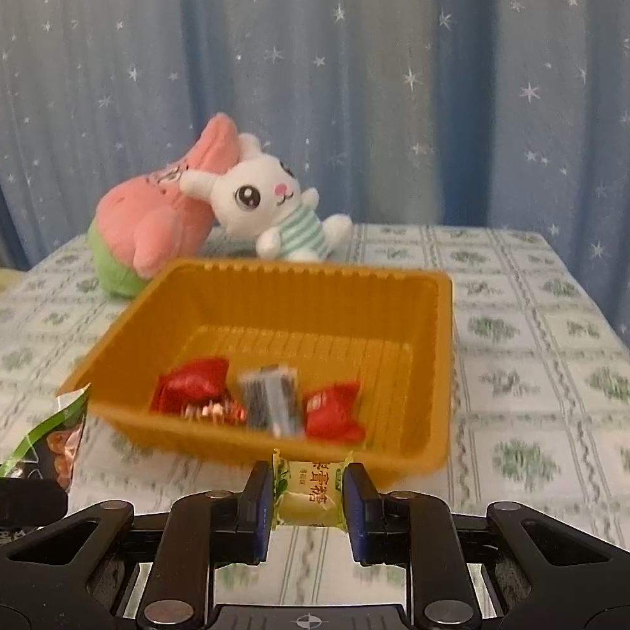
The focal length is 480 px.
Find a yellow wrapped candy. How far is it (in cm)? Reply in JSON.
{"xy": [307, 488], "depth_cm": 13.2}
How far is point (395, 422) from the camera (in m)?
0.355
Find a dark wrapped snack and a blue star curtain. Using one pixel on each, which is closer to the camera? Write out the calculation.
Dark wrapped snack: pixel (271, 400), depth ~ 35.1 cm
Blue star curtain: pixel (374, 78), depth ~ 59.6 cm
Compare the depths: 35.1 < 59.6
Closer: dark wrapped snack
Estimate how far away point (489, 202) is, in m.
0.699
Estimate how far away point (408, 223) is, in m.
0.688
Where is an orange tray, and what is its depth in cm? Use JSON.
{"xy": [437, 327], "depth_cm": 34.2}
